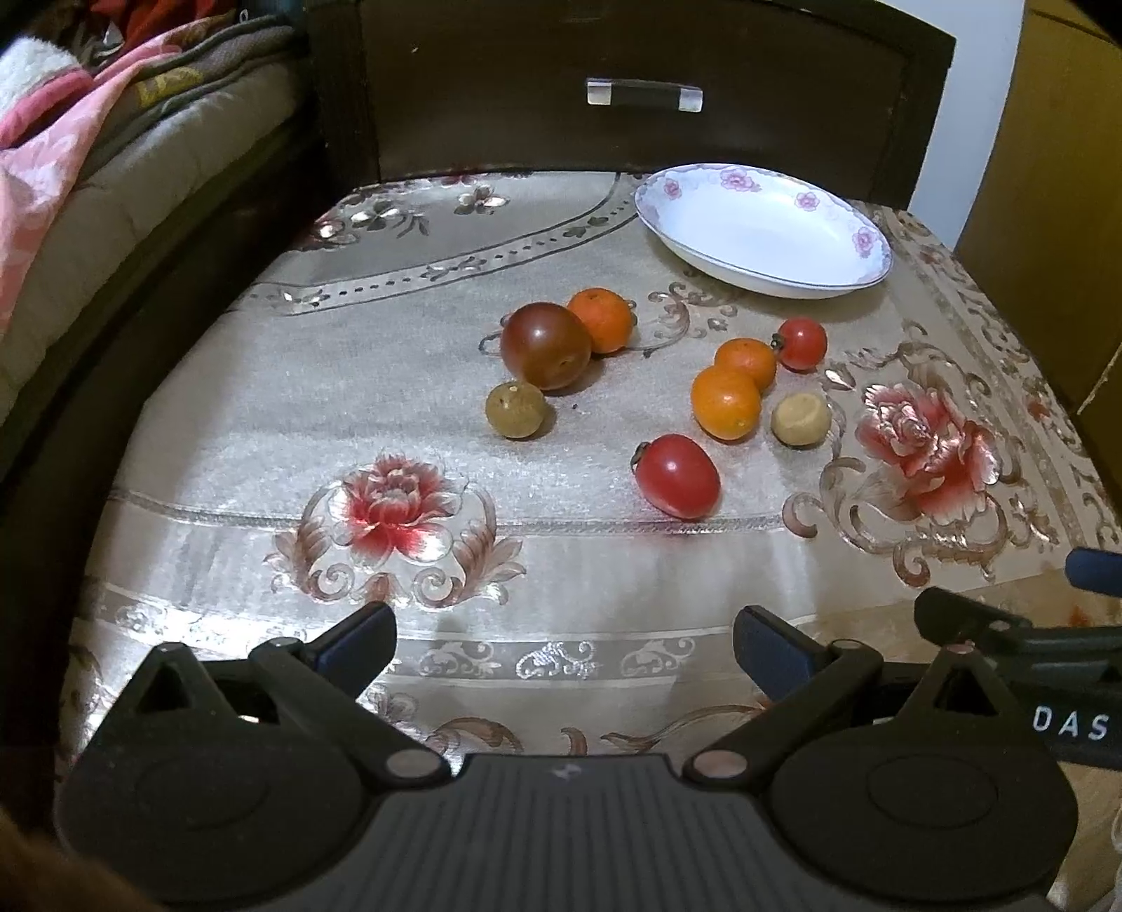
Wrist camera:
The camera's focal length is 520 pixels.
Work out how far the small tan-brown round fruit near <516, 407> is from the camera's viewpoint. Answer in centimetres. Around 21.3 centimetres
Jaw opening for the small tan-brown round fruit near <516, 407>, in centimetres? Around 2.5 centimetres
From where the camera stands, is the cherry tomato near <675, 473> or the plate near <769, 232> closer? The cherry tomato
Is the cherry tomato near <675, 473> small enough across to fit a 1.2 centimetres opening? No
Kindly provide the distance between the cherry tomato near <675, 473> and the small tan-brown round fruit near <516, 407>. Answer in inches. Around 2.8 inches
